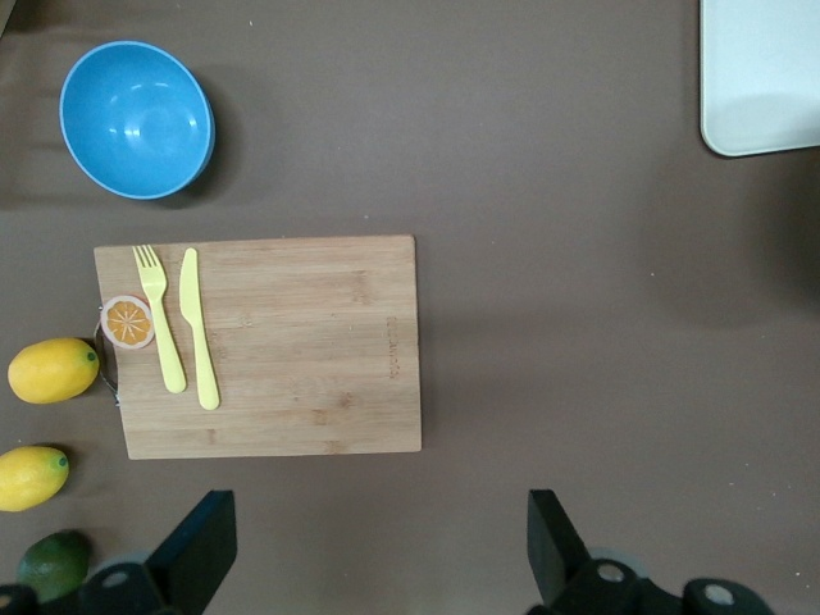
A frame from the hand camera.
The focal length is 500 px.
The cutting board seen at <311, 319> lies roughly 38cm from the fingertips.
